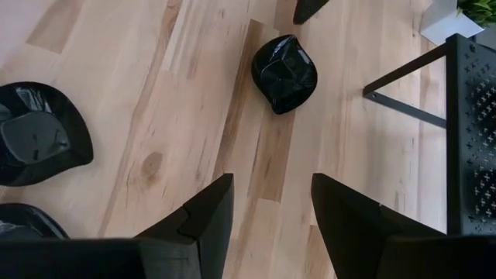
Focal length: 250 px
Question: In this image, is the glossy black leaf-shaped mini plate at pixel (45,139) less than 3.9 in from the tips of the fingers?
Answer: no

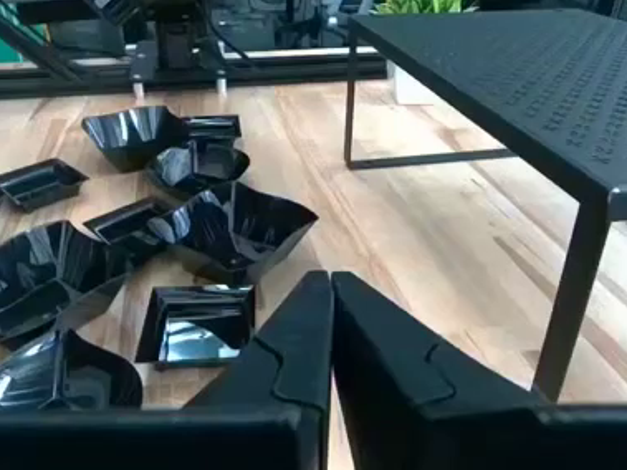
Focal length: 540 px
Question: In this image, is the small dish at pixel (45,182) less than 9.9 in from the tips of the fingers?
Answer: no

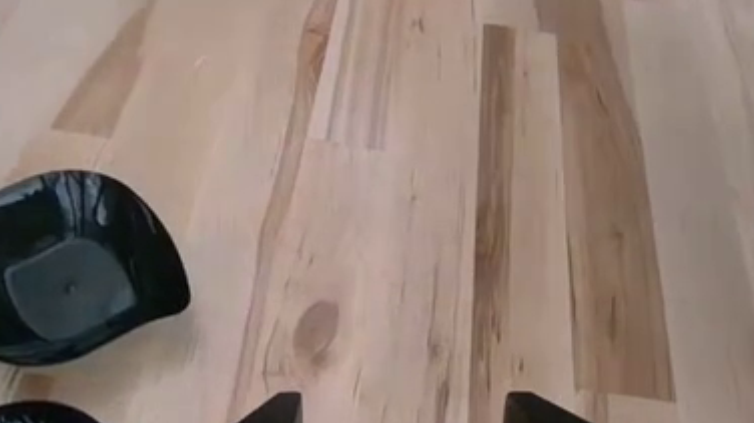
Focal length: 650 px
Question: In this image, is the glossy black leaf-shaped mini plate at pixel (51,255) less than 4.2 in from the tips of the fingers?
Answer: no

